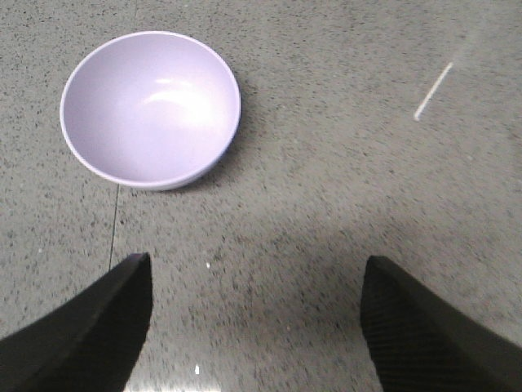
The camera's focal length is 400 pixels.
Measured at the fingertips, my distance to the bowl is 10.8 in.
